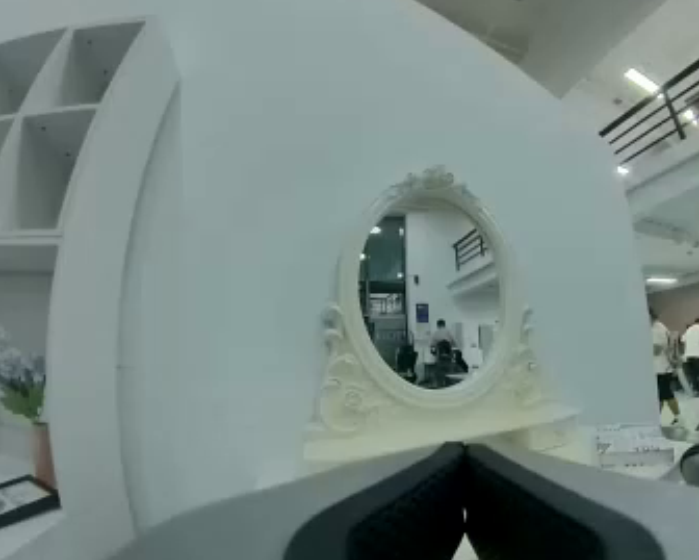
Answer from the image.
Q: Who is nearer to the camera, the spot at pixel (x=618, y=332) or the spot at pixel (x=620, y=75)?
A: In the comparison between the spot at pixel (x=618, y=332) and the spot at pixel (x=620, y=75), the closer to the camera is the spot at pixel (x=618, y=332).
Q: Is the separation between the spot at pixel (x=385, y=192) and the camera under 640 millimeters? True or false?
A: False
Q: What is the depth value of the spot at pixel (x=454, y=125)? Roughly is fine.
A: In camera coordinates, the spot at pixel (x=454, y=125) has a depth of 1015 millimeters.
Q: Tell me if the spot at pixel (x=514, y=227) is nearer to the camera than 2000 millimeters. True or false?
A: True
